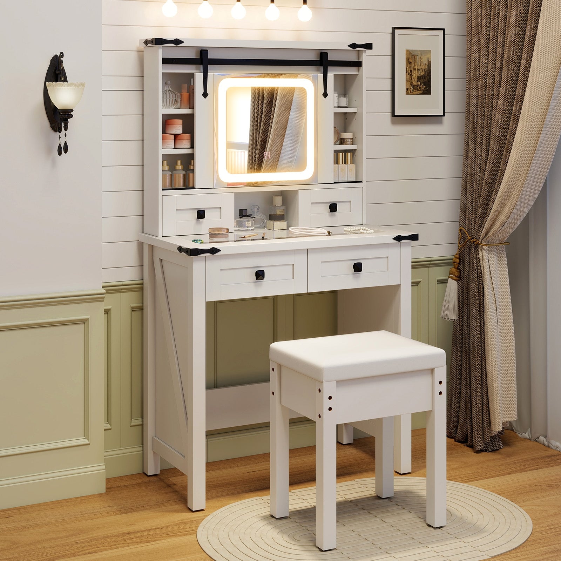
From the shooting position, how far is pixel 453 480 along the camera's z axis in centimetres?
311

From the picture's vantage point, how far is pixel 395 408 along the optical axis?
2.54 metres

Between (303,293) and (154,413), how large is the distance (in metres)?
0.76

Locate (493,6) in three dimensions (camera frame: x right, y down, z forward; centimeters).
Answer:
(87, -112, 329)

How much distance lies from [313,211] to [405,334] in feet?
2.02

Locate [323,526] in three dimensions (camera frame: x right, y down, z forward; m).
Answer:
(0.13, 0.76, 2.49)

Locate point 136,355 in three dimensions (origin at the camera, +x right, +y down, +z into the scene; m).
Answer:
(-0.57, 0.30, 3.19)

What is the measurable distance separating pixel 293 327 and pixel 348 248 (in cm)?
58

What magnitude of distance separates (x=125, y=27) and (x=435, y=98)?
139 cm

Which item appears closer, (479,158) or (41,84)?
(41,84)

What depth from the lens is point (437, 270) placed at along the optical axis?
3.69 meters

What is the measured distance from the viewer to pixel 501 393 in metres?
3.40

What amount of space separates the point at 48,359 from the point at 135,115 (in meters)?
0.97

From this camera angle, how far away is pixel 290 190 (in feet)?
10.6

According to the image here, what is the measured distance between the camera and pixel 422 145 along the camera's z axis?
3580mm

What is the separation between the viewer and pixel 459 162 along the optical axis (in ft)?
12.0

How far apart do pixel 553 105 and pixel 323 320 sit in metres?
1.28

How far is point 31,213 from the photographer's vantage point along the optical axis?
2830 mm

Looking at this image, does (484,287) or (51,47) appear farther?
(484,287)

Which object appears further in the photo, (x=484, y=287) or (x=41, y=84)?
(x=484, y=287)

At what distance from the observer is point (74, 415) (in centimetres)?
298
